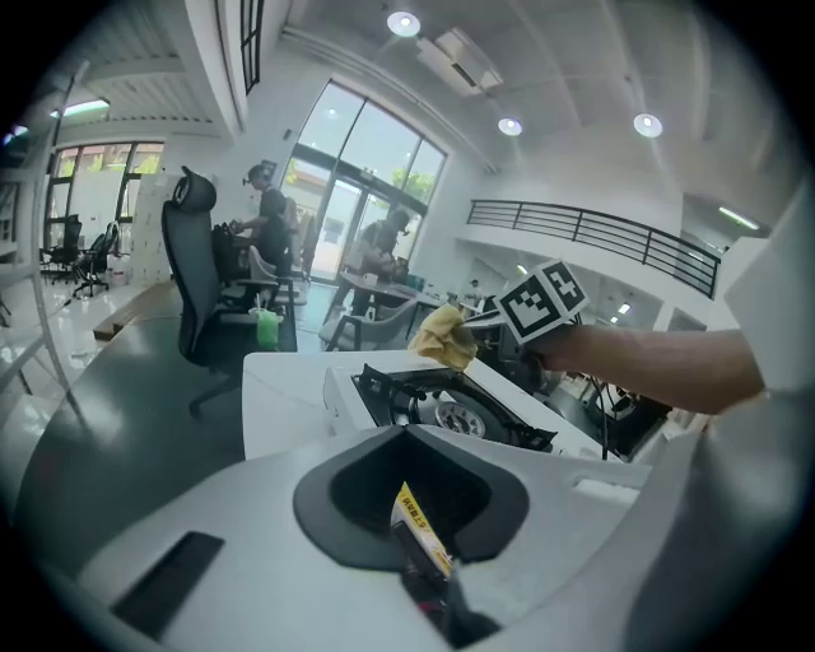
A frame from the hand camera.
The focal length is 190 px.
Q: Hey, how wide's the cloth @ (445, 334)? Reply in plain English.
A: Something like 11.4 centimetres.
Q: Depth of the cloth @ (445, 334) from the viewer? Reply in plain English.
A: Close to 32.9 centimetres.
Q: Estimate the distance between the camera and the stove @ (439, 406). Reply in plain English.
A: It's about 24.6 centimetres away.
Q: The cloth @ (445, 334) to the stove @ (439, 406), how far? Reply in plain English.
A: That's roughly 12.8 centimetres.
